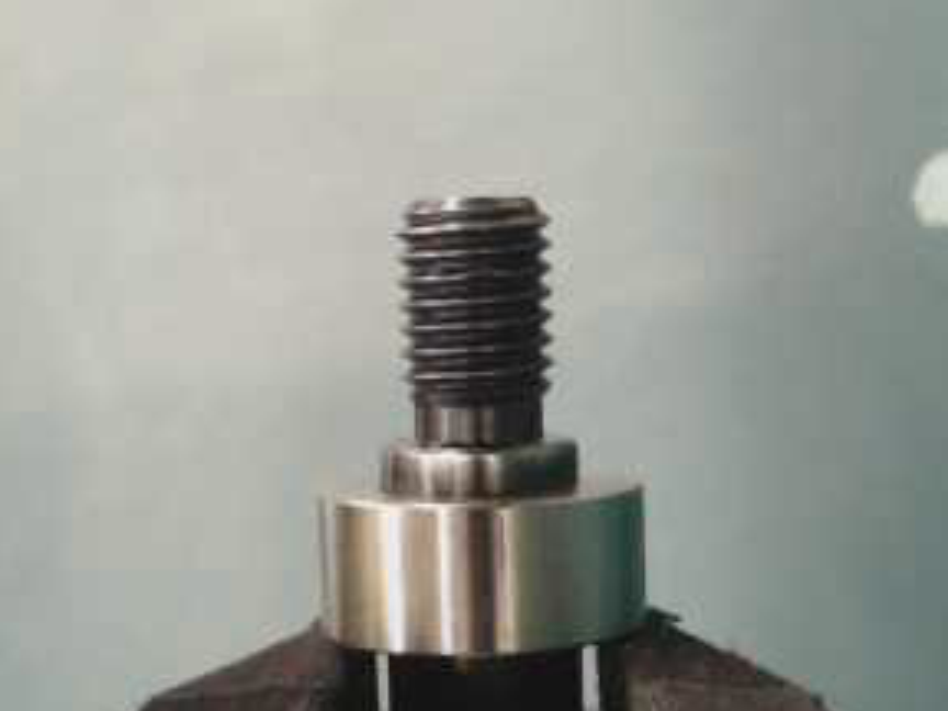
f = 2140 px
Along whichever side is longest, how long is the thick silvery metal washer? 0.023 m
the thick silvery metal washer, width 0.010 m
What is the distance between the camera and the thick silvery metal washer? 0.147 m
